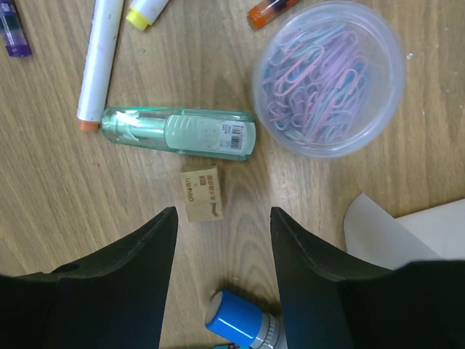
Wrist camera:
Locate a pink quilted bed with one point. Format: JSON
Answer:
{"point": null}
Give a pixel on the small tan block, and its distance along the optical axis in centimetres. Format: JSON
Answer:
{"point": [200, 193], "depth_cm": 16.7}
